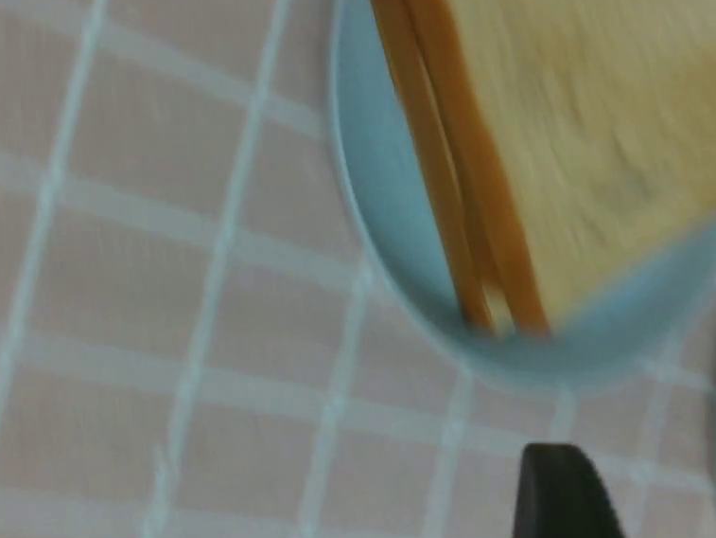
the depth at point (x=702, y=26)? No need to be exact.
Answer: approx. 11 inches
Depth estimate for the pale blue round plate near (x=373, y=188), please. No need to be exact.
Answer: approx. 11 inches
distance from camera to point (x=414, y=202)? No need to be exact.
Answer: approx. 11 inches
Need depth of point (x=352, y=415) from the camera. No need to be exact.
Answer: approx. 11 inches
